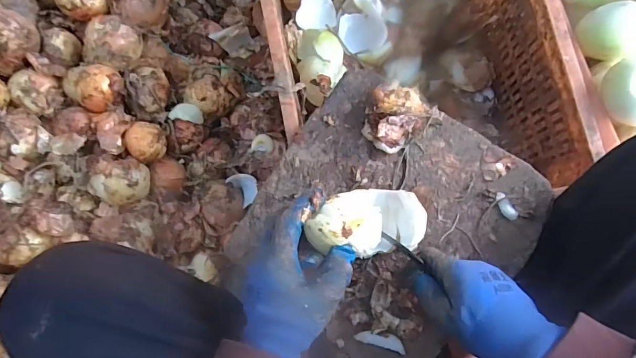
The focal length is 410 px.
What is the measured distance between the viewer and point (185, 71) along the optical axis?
0.77 m

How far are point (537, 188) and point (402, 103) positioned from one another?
0.588 ft

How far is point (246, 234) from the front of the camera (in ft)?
1.54

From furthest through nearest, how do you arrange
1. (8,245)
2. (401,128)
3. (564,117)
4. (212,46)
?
(212,46) → (8,245) → (564,117) → (401,128)

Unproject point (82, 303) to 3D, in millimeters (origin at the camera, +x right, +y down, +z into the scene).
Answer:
(-203, 107, 355)

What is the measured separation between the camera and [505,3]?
0.60 metres

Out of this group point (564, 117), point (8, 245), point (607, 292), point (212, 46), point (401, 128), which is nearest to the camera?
point (607, 292)

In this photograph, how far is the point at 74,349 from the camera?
0.34m

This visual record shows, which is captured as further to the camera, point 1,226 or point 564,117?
point 1,226

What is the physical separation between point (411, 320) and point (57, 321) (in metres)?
0.33

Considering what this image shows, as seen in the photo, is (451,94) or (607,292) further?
(451,94)

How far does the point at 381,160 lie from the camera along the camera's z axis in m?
0.47

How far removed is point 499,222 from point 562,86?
198 millimetres

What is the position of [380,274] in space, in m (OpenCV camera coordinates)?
(0.066, 0.101, 0.440)

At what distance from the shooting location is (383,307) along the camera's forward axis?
44.1 centimetres

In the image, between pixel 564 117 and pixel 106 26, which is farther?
pixel 106 26

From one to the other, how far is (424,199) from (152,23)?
58.7 centimetres

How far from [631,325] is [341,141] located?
0.32 metres

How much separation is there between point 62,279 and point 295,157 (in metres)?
0.26

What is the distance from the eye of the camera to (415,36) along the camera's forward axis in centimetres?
66.9

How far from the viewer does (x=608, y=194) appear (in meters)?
0.38

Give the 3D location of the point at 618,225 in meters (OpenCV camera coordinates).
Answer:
(0.262, 0.041, 0.360)

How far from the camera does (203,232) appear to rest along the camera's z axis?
72.1 centimetres
